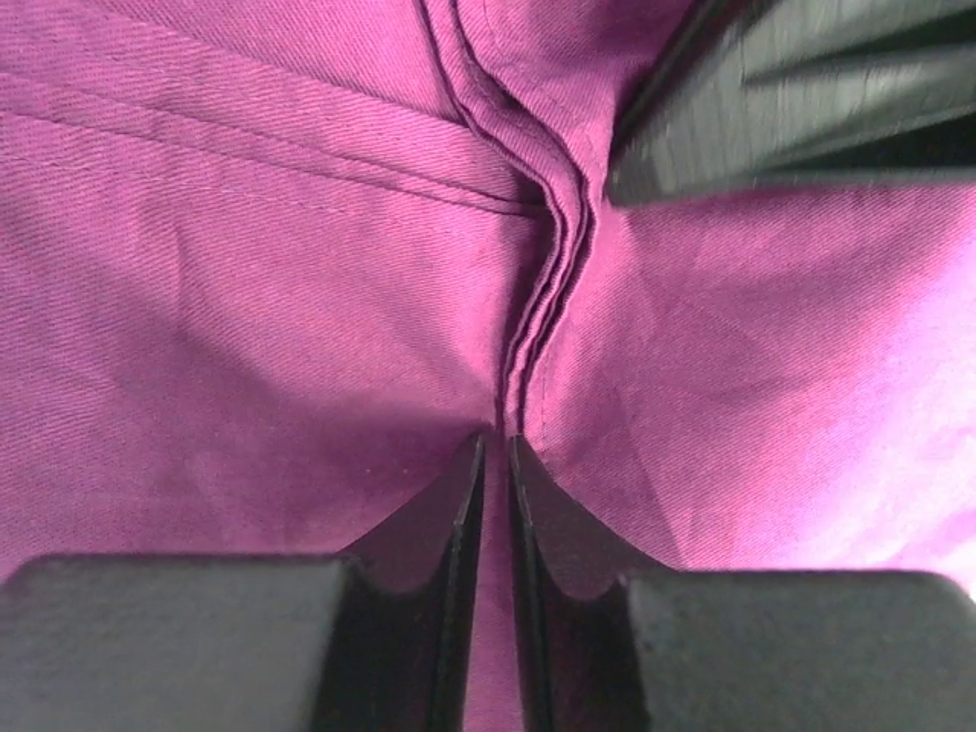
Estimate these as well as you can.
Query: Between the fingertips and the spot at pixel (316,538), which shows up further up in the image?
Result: The fingertips.
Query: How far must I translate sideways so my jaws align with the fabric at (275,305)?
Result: 4.0 cm left.
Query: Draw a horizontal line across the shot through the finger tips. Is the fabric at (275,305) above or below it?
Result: Above.
